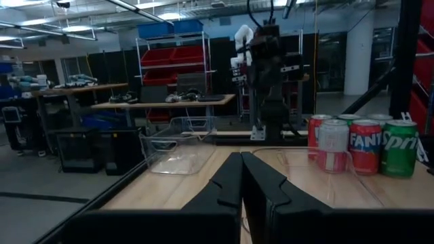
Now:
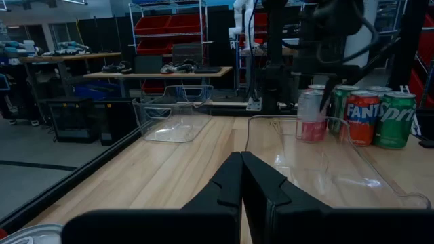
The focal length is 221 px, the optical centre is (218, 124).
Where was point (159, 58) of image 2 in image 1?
[164, 88]
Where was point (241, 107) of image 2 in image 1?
[245, 136]
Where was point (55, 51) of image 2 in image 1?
[66, 83]
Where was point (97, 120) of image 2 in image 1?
[103, 149]
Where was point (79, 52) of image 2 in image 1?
[88, 84]
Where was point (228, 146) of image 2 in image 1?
hidden
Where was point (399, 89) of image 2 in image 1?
[400, 116]
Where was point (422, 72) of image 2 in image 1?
[423, 95]
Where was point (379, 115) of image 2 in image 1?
[382, 143]
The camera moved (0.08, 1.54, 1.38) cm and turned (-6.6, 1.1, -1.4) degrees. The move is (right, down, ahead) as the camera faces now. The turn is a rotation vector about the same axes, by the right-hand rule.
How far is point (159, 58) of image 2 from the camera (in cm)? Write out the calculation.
Match in image 1: (164, 88)
Lens distortion: small
Corrected for the turn = (164, 88) rotated by (6.6, -1.1, 1.4) degrees = (159, 60)
Disparity in y = 60 - 58 = 2 px, too small to triangulate
Depth ≈ 277.2 cm
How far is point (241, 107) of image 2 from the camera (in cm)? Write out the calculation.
Match in image 1: (245, 136)
Lens distortion: small
Corrected for the turn = (245, 136) rotated by (6.6, -1.1, 1.4) degrees = (241, 111)
Disparity in y = 111 - 107 = 4 px, too small to triangulate
Depth ≈ 80.7 cm
